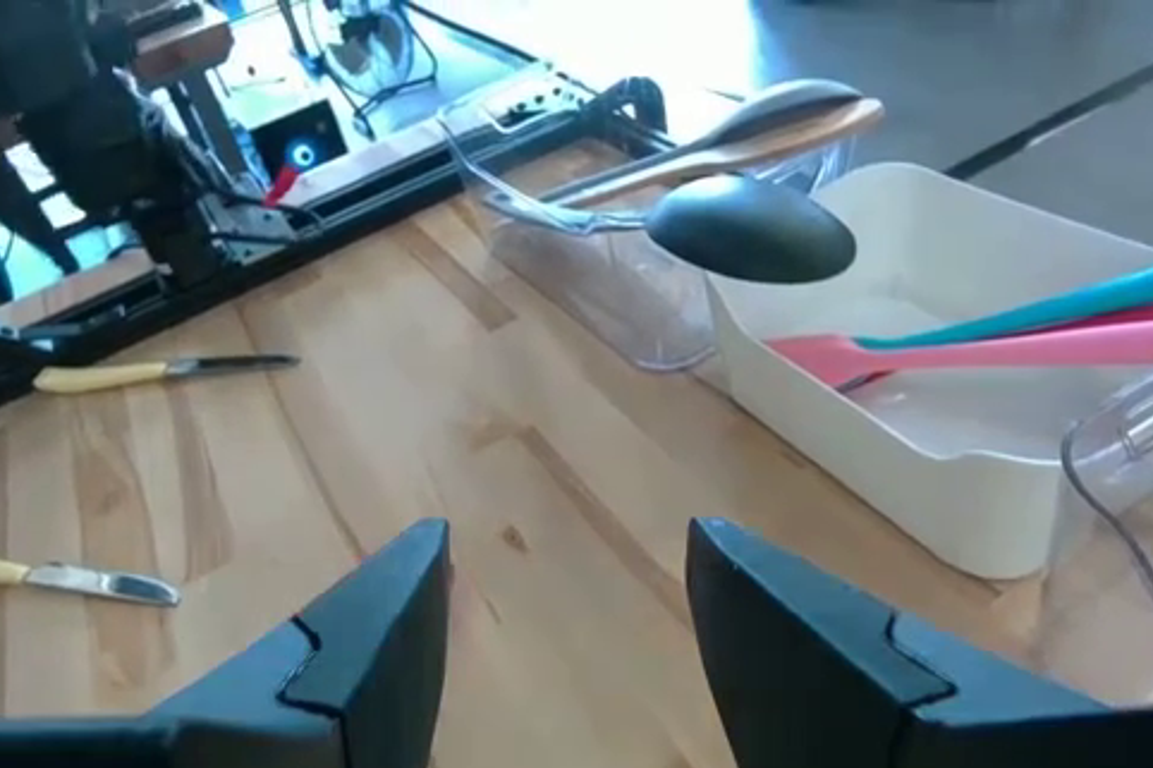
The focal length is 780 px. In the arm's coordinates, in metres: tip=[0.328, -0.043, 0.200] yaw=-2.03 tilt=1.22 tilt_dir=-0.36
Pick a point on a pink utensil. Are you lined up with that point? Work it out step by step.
Pink utensil: at (991, 350)
Going straight down, the gripper lands: below the picture
Offset right in the picture: about 0.159 m
Offset up in the picture: about 0.201 m
Picture right, in the arm's axes = (cos(yaw), sin(yaw)) = (cos(-2.03), sin(-2.03)) = (-0.443, -0.896)
Picture up, in the arm's axes = (-sin(yaw), cos(yaw)) = (0.896, -0.443)
Move = offset right * picture right + offset up * picture up = 0.159 * (-0.443, -0.896) + 0.201 * (0.896, -0.443) = (0.110, -0.232) m
New position = tip + move = (0.328, -0.043) + (0.110, -0.232) = (0.438, -0.275) m
Length of the move = sqrt(0.110^2 + (-0.232)^2) = 0.257 m
Lined up (within 0.02 m)? 0.257 >= 0.02, so no
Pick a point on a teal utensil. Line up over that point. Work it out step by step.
Teal utensil: at (1089, 307)
Going straight down, the gripper lands: below the picture
Offset right in the picture: about 0.195 m
Offset up in the picture: about 0.200 m
Picture right, in the arm's axes = (cos(yaw), sin(yaw)) = (cos(-2.03), sin(-2.03)) = (-0.443, -0.896)
Picture up, in the arm's axes = (-sin(yaw), cos(yaw)) = (0.896, -0.443)
Move = offset right * picture right + offset up * picture up = 0.195 * (-0.443, -0.896) + 0.200 * (0.896, -0.443) = (0.093, -0.263) m
New position = tip + move = (0.328, -0.043) + (0.093, -0.263) = (0.421, -0.306) m
Length of the move = sqrt(0.093^2 + (-0.263)^2) = 0.279 m
Lined up before moving (within 0.02 m)? 0.279 >= 0.02, so no
